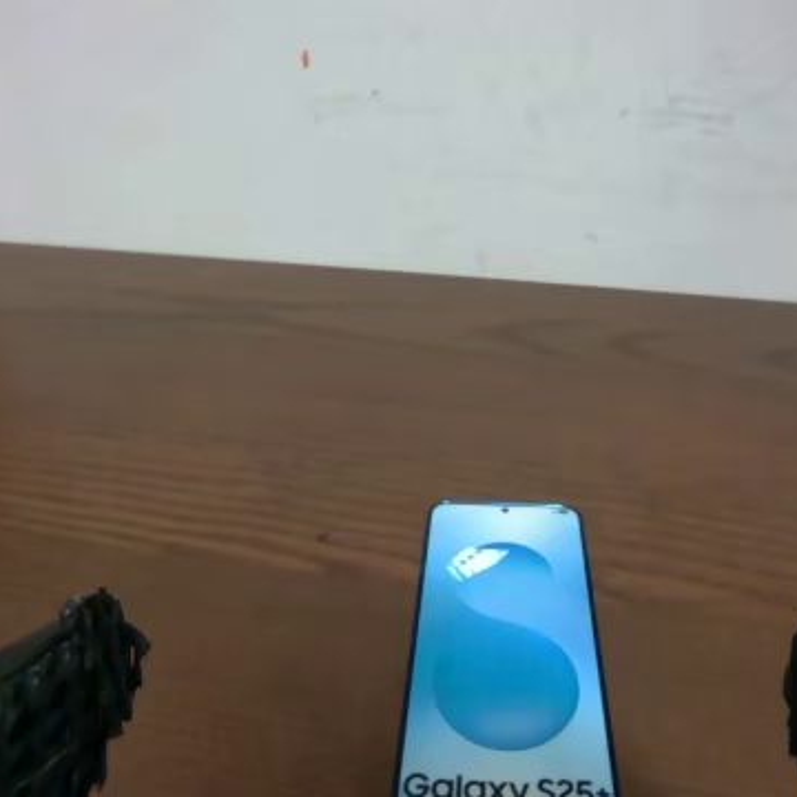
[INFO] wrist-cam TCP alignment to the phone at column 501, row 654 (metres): 0.02 to the right, then 0.14 down
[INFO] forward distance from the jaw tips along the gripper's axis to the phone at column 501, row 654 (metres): 0.14
